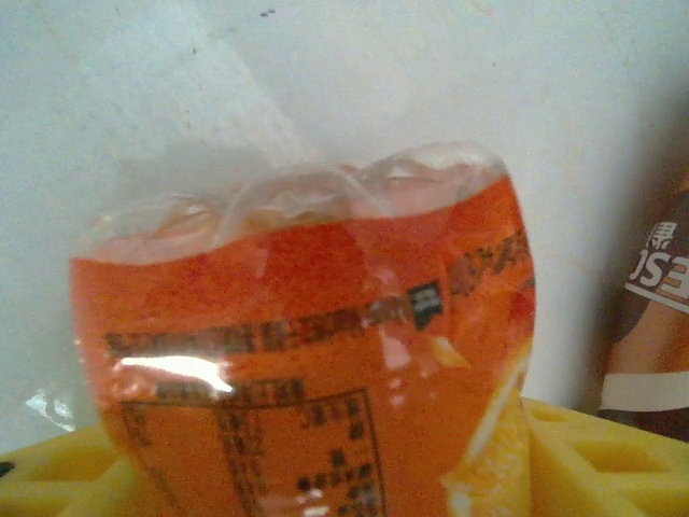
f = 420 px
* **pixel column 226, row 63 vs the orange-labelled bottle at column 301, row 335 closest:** The orange-labelled bottle at column 301, row 335.
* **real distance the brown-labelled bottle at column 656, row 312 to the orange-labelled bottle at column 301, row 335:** 103mm.
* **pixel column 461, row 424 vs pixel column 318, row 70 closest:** Pixel column 461, row 424.
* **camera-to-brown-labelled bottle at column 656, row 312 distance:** 108mm.
